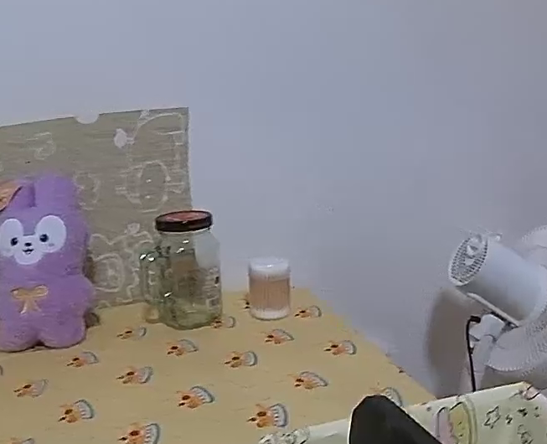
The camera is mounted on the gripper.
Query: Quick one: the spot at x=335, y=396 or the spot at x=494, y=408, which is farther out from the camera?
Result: the spot at x=335, y=396
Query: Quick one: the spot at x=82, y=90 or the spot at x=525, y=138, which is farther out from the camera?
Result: the spot at x=525, y=138
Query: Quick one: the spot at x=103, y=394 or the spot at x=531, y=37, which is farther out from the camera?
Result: the spot at x=531, y=37
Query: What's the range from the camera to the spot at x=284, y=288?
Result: 0.676 metres
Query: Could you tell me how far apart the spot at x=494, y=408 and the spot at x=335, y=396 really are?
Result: 0.204 metres
